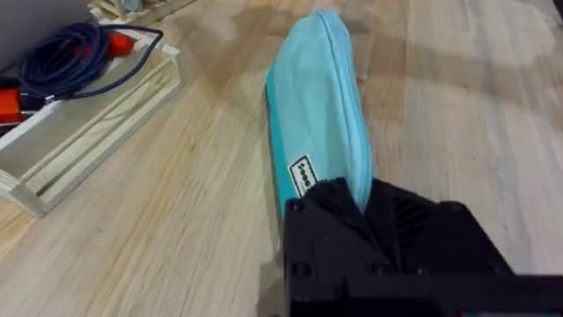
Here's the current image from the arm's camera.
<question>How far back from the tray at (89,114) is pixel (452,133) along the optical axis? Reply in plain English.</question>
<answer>Roughly 5.4 cm.</answer>
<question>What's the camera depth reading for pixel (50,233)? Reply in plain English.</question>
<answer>It's 23.8 cm away.</answer>
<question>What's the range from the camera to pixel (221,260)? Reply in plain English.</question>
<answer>I'd say 23.8 cm.</answer>
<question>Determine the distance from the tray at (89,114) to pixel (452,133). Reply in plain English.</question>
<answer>That's roughly 35.4 cm.</answer>
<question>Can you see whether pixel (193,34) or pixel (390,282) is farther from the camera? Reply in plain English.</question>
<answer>That's pixel (193,34).</answer>
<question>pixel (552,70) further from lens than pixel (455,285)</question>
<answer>Yes</answer>
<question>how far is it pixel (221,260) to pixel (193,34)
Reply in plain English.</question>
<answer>It's about 28.7 cm.</answer>
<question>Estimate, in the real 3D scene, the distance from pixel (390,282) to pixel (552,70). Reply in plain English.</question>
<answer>~48.9 cm</answer>
